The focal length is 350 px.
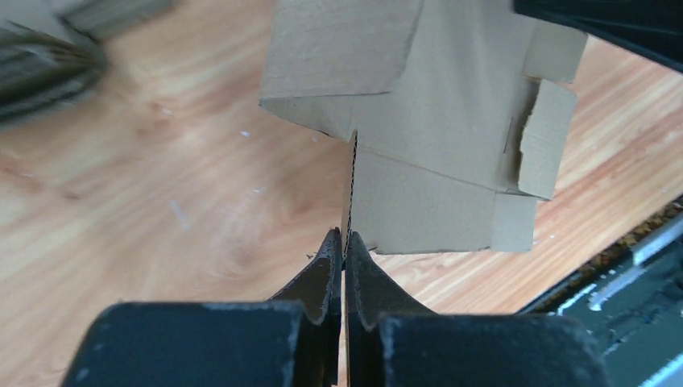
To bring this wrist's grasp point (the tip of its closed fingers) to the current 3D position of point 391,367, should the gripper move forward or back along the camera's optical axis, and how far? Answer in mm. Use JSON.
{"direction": "back", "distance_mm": 117}

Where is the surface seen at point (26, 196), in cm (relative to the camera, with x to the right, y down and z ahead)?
(-20.2, 0.0, 21.6)

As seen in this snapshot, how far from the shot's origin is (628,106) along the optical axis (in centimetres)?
29.6

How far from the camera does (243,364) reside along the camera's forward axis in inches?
1.20

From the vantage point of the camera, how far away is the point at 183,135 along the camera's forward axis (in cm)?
23.1

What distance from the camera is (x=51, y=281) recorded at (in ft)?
0.73

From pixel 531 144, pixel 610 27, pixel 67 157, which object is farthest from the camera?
pixel 531 144

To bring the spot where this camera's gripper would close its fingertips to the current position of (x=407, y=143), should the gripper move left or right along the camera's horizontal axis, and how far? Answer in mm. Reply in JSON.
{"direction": "right", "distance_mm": 39}

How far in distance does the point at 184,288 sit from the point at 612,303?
0.36 metres

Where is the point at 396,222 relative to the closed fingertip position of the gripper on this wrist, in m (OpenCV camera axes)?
(0.031, -0.002, 0.062)

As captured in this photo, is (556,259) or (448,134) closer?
(448,134)

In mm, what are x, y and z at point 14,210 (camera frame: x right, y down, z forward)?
(-209, 8, 216)

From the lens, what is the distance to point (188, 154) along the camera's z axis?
232 millimetres

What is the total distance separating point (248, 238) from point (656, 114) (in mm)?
361

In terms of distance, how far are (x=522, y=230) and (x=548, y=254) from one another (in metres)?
0.04

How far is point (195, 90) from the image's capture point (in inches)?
9.02

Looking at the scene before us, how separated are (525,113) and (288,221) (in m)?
0.20

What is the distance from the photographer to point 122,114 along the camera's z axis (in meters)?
0.22

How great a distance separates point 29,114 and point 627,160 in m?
0.42

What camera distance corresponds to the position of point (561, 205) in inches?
11.52

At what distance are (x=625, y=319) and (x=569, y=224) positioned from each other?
113 mm

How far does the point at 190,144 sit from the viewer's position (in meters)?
0.23

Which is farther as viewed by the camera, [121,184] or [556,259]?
[556,259]

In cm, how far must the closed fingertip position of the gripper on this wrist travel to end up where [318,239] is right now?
10.9

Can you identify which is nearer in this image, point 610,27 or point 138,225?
point 610,27

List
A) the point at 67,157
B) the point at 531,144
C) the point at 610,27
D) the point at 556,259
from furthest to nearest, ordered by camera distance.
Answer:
the point at 556,259 > the point at 531,144 > the point at 67,157 > the point at 610,27

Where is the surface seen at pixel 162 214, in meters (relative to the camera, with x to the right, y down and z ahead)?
(-0.125, 0.012, 0.233)
